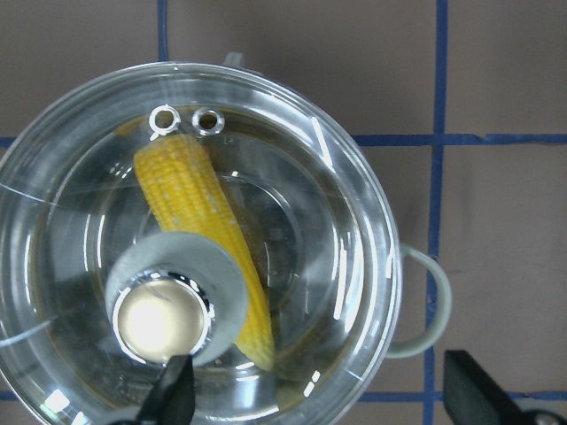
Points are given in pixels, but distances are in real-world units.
Next, the distance between pixel column 149, row 143 and pixel column 418, row 235. 23.9 cm
depth from camera for pixel column 455, row 405 13.5 cm
Estimate the distance that separates pixel column 550, row 195 and pixel column 455, row 405. 30.0 cm
In this picture, how far from the camera is pixel column 418, row 235? 36.8 cm
depth of pixel column 550, row 195 36.3 cm
Which is farther from the spot the photo was taken from, pixel column 404, row 74 or pixel column 149, row 143? pixel column 404, row 74
